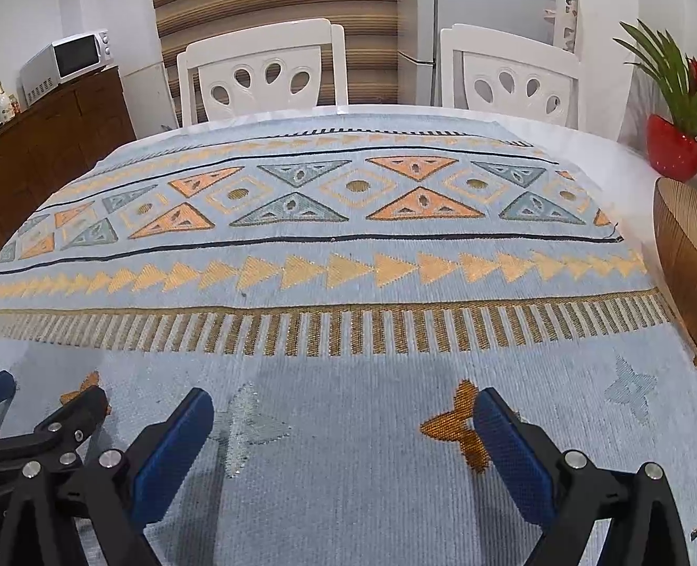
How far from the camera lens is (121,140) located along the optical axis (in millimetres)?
1304

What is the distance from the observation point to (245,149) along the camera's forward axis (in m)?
0.32

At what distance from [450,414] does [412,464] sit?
0.03m

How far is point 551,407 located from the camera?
12.1cm

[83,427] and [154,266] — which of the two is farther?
[154,266]

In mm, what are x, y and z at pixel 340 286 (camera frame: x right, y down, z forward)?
(-4, 2, 181)

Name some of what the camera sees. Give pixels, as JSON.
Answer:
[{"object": "brown ribbed bowl", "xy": [686, 254]}, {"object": "green plant", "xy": [675, 146]}]

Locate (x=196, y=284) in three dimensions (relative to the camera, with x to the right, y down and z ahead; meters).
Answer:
(-0.094, 0.000, 0.186)

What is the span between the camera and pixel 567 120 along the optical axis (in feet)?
1.81

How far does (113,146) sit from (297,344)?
178.1cm

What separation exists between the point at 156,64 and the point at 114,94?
303 mm

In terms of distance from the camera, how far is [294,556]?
0.281 ft

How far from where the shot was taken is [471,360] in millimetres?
144

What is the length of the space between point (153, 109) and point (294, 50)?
1.50 meters

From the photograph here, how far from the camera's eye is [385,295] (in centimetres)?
17.5

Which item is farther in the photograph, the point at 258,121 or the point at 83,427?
the point at 258,121

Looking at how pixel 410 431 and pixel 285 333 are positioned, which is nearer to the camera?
pixel 410 431

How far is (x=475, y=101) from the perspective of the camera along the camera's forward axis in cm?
55.3
